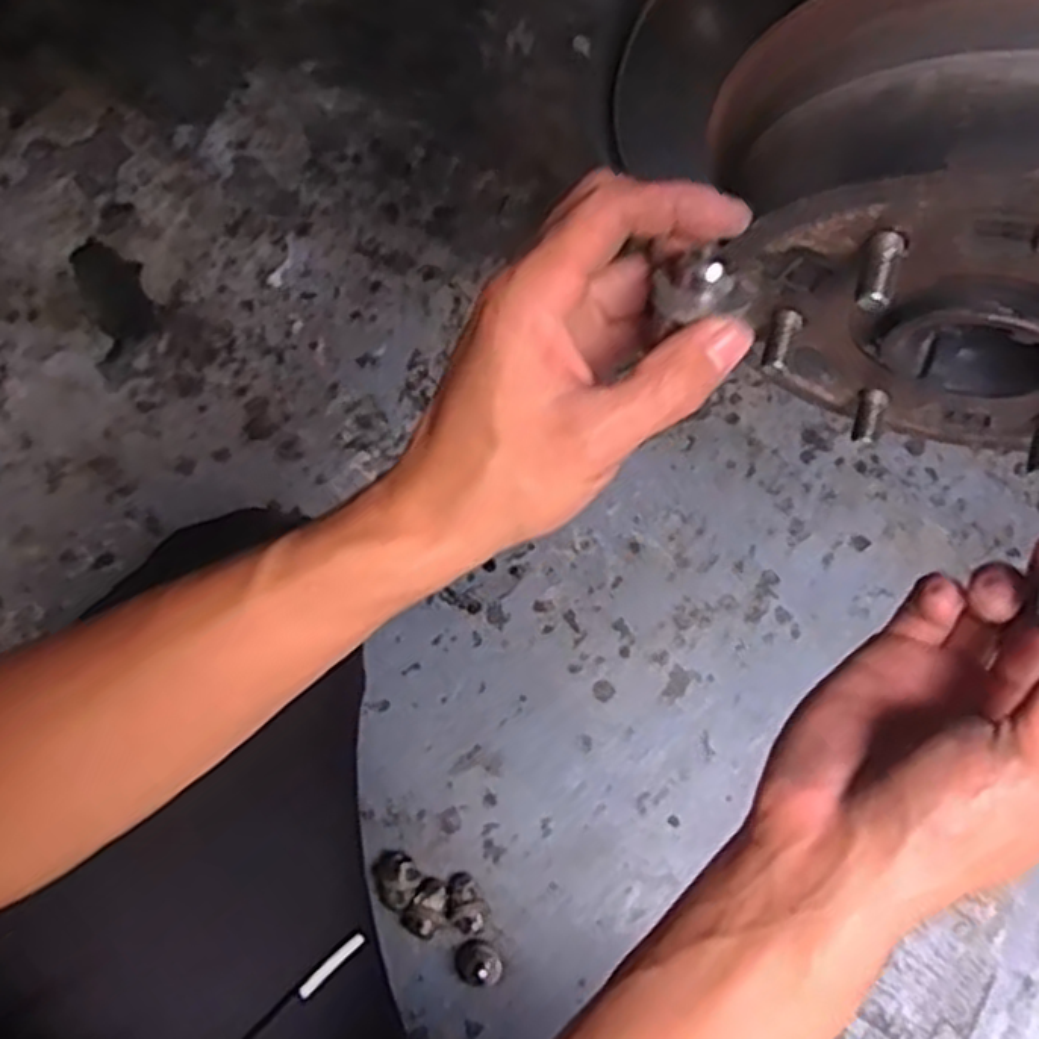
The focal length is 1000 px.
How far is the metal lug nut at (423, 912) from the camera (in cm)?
69.3
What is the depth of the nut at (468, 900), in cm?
69.4
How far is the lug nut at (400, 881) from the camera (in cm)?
69.6
